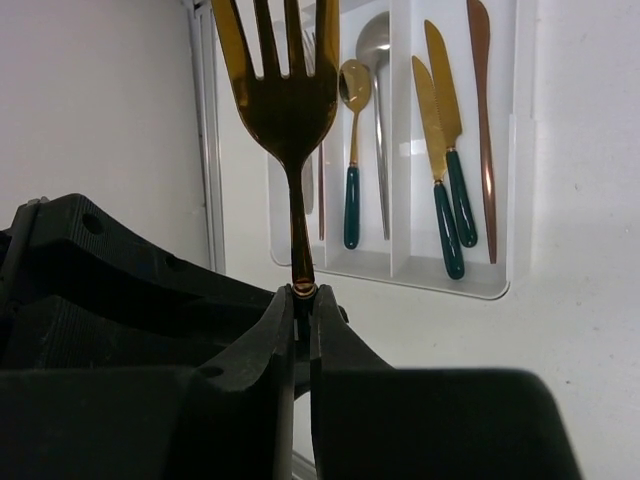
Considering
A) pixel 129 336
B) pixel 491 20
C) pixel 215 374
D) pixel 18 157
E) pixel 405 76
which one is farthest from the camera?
pixel 18 157

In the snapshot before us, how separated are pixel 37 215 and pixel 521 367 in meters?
0.340

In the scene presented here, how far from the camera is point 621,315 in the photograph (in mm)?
270

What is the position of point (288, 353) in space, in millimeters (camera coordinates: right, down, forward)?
(-7, 23, 84)

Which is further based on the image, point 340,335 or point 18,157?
point 18,157

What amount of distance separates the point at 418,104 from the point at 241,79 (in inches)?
10.59

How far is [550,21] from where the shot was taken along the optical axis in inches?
10.92

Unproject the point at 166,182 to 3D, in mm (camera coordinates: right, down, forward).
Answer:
(-262, -102, 664)

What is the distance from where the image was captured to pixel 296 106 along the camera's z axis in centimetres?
11.6

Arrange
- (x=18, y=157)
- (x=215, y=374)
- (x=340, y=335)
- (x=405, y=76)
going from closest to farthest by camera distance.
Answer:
(x=215, y=374) < (x=340, y=335) < (x=405, y=76) < (x=18, y=157)

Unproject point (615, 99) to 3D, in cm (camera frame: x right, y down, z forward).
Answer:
(19.4, -9.5, 25.9)

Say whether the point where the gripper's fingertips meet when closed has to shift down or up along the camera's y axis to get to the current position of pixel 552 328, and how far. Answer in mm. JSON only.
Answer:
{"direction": "down", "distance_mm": 47}

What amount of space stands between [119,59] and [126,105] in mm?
67

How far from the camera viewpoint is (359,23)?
1.255 ft

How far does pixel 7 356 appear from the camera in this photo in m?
0.092

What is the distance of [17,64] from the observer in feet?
1.648

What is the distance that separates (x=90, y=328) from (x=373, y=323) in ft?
1.126

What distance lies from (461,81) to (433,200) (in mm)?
100

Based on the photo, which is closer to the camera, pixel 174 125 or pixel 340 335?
pixel 340 335

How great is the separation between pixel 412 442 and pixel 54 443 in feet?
0.090

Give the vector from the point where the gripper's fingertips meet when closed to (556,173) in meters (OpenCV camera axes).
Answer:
(0.177, -0.070, 0.138)

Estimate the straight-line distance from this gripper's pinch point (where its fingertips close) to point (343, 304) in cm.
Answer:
30.4

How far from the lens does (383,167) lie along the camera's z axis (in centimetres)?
37.9

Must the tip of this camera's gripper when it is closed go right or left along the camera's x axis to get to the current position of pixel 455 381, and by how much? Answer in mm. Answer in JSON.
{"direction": "right", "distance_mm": 16}

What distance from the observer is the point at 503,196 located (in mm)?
309

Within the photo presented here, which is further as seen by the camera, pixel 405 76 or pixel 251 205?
pixel 251 205

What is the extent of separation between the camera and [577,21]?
0.877ft
